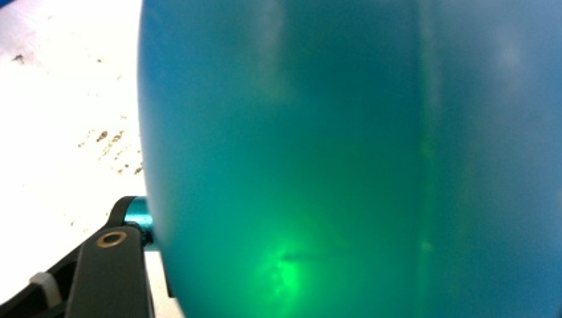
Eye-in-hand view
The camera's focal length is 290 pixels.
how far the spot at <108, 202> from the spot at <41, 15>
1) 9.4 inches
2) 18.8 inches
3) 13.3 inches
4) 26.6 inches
1) 9.4 inches
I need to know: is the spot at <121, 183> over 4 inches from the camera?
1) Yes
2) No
1) Yes
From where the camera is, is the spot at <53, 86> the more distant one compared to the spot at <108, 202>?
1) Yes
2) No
1) Yes
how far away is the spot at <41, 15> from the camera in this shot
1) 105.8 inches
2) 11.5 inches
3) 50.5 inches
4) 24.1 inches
2) 11.5 inches
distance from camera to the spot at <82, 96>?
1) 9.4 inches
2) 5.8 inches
1) 9.4 inches
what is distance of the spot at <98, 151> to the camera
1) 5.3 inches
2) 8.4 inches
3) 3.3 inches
2) 8.4 inches
